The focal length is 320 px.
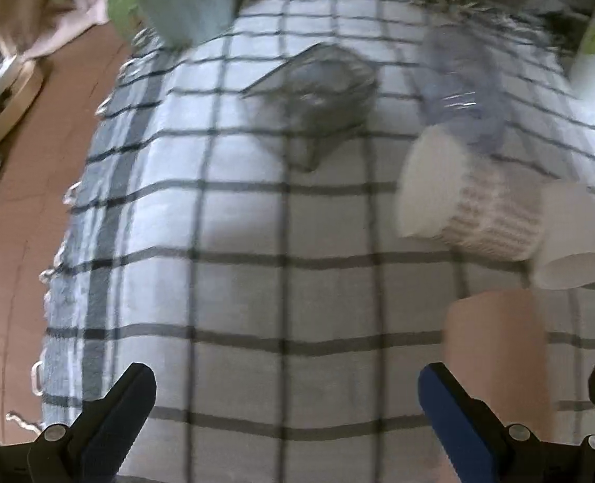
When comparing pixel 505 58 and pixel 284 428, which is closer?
pixel 284 428

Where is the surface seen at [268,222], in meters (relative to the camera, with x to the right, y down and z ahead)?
(-0.020, -0.013, 0.216)

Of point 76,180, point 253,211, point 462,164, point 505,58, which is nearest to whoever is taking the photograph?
point 462,164

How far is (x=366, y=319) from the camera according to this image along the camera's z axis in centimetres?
19.1

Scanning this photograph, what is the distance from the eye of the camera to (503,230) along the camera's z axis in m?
0.163

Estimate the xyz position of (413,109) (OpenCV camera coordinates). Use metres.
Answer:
(0.103, -0.119, 0.257)

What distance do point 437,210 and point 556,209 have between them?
100mm

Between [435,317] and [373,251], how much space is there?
0.196ft

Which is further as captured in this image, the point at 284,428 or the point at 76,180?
the point at 76,180

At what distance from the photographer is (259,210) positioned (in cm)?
21.9

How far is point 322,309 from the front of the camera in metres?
0.194

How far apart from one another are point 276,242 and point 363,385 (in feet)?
0.350

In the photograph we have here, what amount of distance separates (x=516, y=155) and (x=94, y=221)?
0.370 m

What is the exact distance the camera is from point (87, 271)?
20.6 cm

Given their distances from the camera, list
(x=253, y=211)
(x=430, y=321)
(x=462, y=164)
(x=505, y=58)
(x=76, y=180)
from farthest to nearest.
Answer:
(x=505, y=58)
(x=76, y=180)
(x=253, y=211)
(x=430, y=321)
(x=462, y=164)

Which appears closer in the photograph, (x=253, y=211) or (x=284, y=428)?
(x=284, y=428)

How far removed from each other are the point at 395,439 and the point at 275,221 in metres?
0.162

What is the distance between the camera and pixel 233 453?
6.34 inches

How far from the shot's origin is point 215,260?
0.678 feet

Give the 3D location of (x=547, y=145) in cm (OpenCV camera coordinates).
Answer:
(25.8, -10.7, 24.8)

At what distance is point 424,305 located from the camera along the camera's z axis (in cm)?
19.3

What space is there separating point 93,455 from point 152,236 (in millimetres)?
178

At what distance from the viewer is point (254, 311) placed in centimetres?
19.4
